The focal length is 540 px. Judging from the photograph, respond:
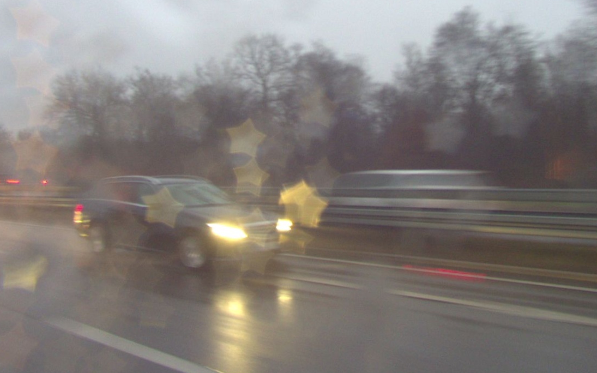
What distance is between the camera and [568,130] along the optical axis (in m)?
31.5

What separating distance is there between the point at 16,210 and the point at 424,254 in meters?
18.3

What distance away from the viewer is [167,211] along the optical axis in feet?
32.7

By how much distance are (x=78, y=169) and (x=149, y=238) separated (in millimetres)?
67832

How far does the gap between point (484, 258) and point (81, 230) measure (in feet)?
24.5

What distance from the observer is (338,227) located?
12225 millimetres

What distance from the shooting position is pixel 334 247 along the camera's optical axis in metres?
10.5

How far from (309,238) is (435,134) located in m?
27.7

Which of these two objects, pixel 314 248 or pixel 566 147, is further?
pixel 566 147

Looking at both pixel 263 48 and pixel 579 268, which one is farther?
pixel 579 268

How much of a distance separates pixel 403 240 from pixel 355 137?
114 feet

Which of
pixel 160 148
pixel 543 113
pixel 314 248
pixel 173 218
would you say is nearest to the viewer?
pixel 173 218

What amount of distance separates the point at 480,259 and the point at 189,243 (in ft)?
16.7

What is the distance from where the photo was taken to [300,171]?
47064mm

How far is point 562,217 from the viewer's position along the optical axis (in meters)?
8.75

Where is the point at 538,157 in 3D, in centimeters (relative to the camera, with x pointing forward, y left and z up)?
(3441, -1494, 178)

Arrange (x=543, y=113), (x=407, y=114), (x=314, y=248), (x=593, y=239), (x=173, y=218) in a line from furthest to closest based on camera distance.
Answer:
(x=407, y=114) → (x=543, y=113) → (x=314, y=248) → (x=173, y=218) → (x=593, y=239)

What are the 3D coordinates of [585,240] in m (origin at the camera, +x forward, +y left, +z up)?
(8.86, -4.57, -0.83)

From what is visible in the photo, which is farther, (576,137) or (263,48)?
(576,137)

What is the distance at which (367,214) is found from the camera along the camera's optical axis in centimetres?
1107

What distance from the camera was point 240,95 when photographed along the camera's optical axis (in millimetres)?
54521

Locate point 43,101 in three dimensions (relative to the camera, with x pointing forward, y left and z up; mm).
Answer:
(66759, 31886, 10386)

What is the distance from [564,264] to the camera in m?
8.38
